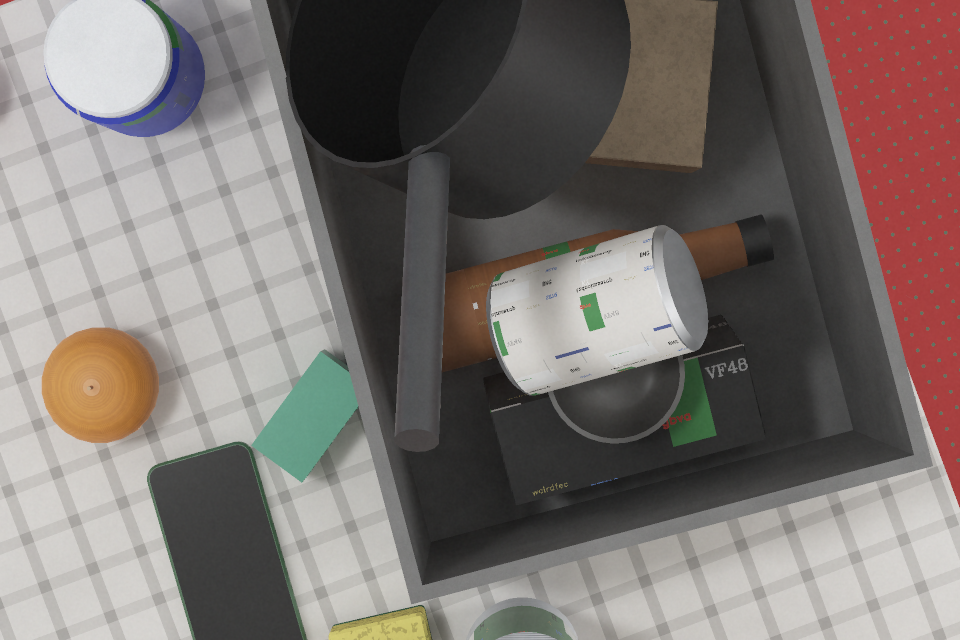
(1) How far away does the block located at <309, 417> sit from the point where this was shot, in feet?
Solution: 4.9
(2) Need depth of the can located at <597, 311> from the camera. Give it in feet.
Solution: 4.3
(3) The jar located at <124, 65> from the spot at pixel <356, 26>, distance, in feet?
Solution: 0.5
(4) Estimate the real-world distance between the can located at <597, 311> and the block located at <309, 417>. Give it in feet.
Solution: 0.8
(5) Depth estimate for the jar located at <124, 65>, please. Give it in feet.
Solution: 4.5
